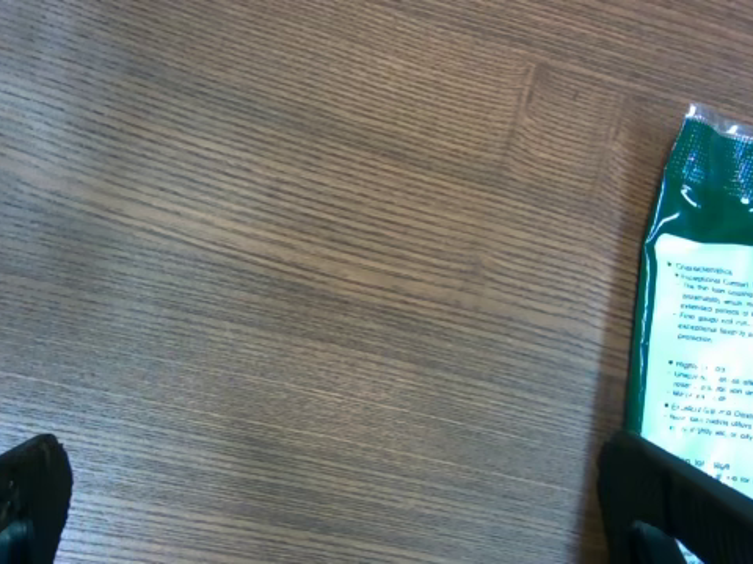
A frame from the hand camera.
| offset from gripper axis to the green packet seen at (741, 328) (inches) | right: 5.7 and down: 0.8 |
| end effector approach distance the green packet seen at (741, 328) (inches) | 3.3 |
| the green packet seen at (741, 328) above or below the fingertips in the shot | above |
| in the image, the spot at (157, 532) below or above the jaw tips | below |
